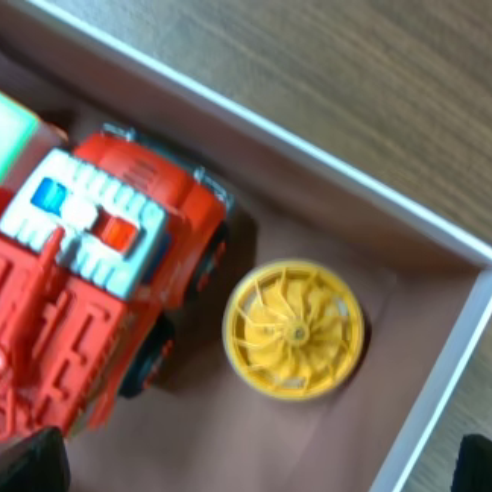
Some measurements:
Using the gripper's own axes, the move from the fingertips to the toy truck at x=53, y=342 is 56 mm left, 2 mm up and 35 mm forward.
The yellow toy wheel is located 84 mm from the end effector's fingertips.
